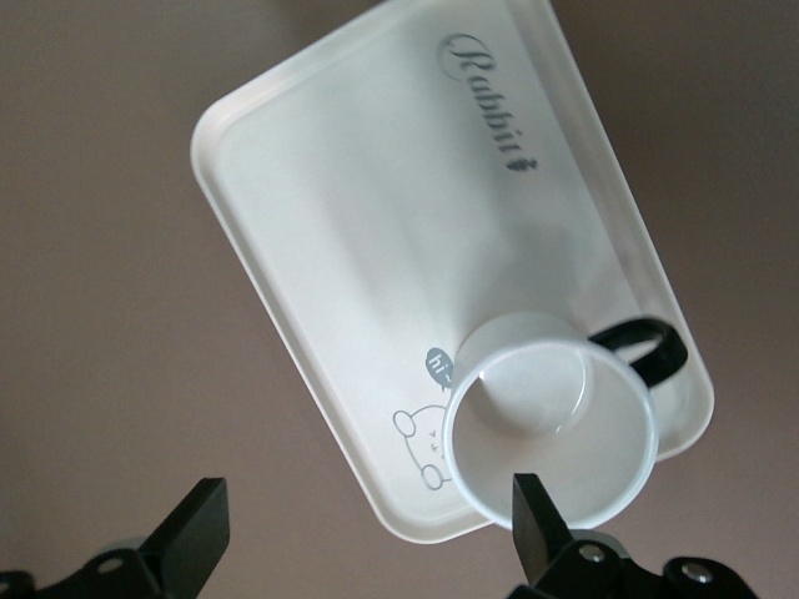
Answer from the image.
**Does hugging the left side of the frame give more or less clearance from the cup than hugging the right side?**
More.

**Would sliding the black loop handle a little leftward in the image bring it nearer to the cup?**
Yes.

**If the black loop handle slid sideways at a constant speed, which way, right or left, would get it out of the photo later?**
Left.

